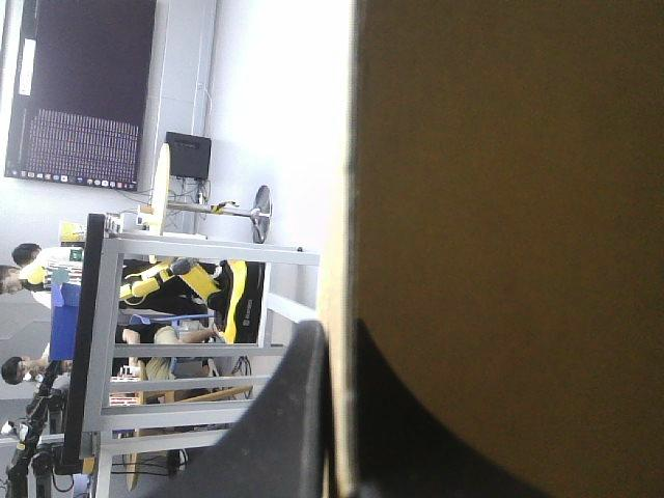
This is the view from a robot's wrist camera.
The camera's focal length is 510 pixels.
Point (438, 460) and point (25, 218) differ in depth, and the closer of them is point (438, 460).
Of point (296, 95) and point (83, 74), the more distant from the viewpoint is point (83, 74).
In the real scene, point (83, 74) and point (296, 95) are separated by 2.65 metres, point to point.
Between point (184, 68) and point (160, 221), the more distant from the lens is point (184, 68).
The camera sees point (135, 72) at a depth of 5.03 metres.
